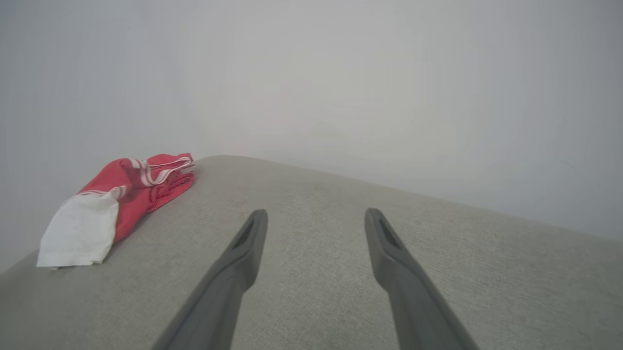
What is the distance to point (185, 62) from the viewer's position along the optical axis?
697 millimetres

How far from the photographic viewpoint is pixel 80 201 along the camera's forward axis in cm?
33.2

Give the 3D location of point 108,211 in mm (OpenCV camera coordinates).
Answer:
(-292, 55, 342)

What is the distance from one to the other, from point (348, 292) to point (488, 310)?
0.12m

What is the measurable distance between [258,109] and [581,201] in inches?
25.88

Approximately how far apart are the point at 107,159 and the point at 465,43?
3.411 feet

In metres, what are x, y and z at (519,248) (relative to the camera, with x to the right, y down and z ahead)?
(0.228, 0.082, 0.258)

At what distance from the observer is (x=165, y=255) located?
1.006 ft

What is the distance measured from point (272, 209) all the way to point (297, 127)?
0.930 ft

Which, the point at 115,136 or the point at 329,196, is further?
the point at 115,136

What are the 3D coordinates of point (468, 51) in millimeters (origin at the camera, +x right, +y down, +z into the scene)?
(231, -180, 350)

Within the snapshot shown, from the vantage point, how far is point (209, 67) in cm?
64.8

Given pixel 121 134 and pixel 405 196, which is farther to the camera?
pixel 121 134

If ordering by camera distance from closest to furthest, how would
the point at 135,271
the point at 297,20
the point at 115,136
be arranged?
the point at 135,271 → the point at 297,20 → the point at 115,136

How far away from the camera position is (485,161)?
40.9 centimetres

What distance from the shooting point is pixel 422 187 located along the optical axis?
0.49 metres

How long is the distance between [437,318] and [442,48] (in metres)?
0.41

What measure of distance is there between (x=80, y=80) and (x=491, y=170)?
3.614 feet

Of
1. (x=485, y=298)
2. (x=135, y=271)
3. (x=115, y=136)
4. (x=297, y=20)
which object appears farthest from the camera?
(x=115, y=136)

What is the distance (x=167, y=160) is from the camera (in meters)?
0.46

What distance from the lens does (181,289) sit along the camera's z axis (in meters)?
0.26

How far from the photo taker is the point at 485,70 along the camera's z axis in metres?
0.35

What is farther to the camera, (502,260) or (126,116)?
(126,116)
